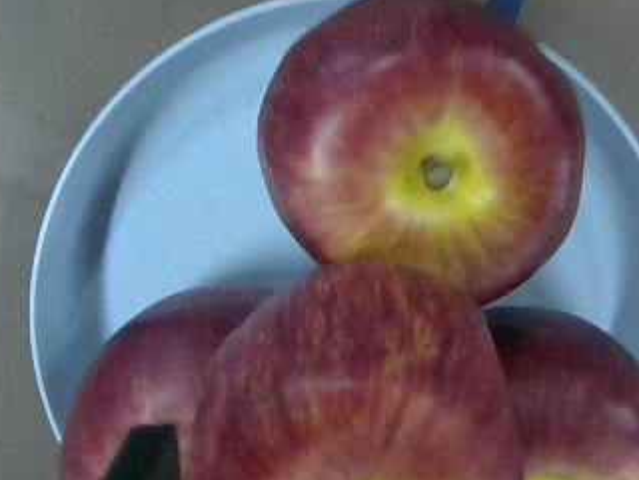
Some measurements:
### Check the distance from my fingertips to the apple near (x=356, y=425). [m]
0.021 m.

